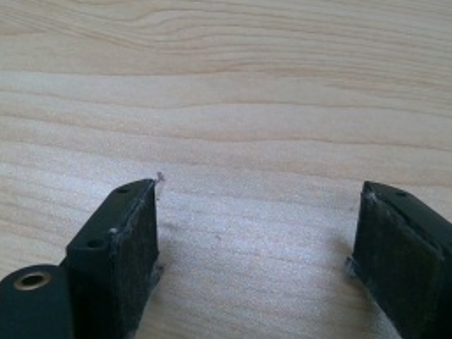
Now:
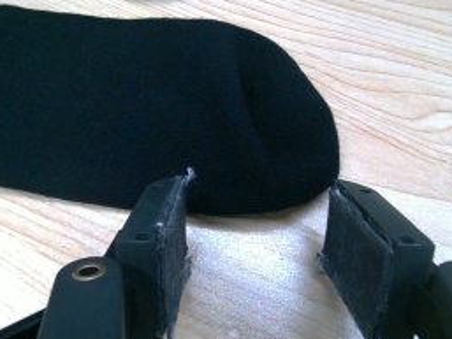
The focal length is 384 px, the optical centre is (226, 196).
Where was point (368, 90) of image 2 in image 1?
[97, 4]
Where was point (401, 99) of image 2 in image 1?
[126, 6]
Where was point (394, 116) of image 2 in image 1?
[116, 20]
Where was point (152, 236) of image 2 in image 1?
on the gripper
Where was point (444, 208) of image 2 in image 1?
[145, 80]
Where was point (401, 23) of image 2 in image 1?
out of view
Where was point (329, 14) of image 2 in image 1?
out of view
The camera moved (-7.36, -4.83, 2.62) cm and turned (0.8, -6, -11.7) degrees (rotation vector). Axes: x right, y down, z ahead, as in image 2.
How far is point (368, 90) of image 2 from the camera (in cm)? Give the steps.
Same point in image 1: (97, 4)
Lens distortion: small
With the camera's turn undone = (97, 4) rotated by (-0.8, 6, 11.7) degrees = (180, -2)
Disparity in x = 180 − 368 = -188 px
Pixels from centre = 180 − 226 = -46 px
Depth = (focal length × move right − pixels from centre × move ahead) ÷ disparity = (384 × (-7.36) − (-46) × 2.62) ÷ (-188) = (-2826.24 − (-120.52)) ÷ (-188) = -2705.72 ÷ (-188) = 14.4 cm
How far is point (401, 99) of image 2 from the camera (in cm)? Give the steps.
Same point in image 1: (126, 6)
Lens distortion: small
With the camera's turn undone = (126, 6) rotated by (-0.8, 6, 11.7) degrees = (207, 4)
Disparity in x = 207 − 401 = -194 px
Pixels from centre = 207 − 226 = -19 px
Depth = (focal length × move right − pixels from centre × move ahead) ÷ disparity = (384 × (-7.36) − (-19) × 2.62) ÷ (-194) = (-2826.24 − (-49.78)) ÷ (-194) = -2776.46 ÷ (-194) = 14.3 cm
